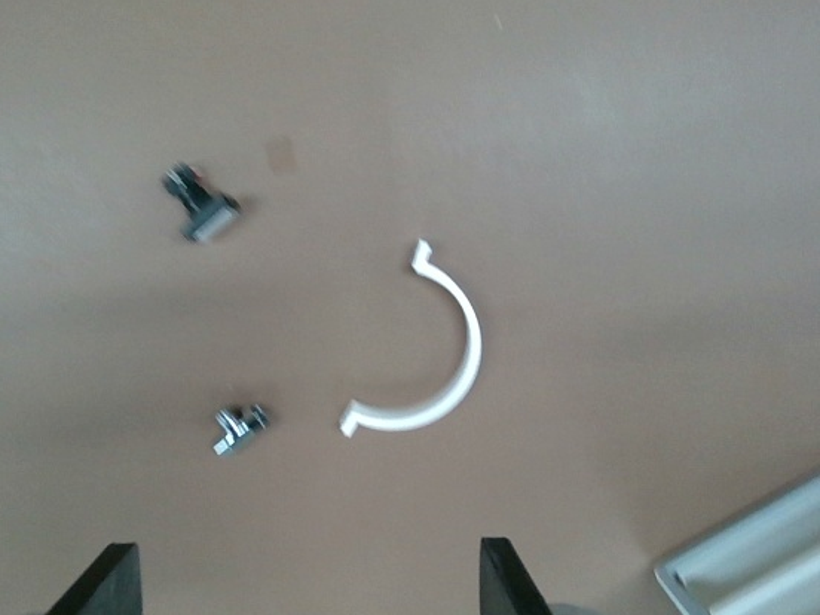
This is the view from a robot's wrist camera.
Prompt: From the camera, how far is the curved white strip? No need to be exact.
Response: about 554mm

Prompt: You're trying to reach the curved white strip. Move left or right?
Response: right

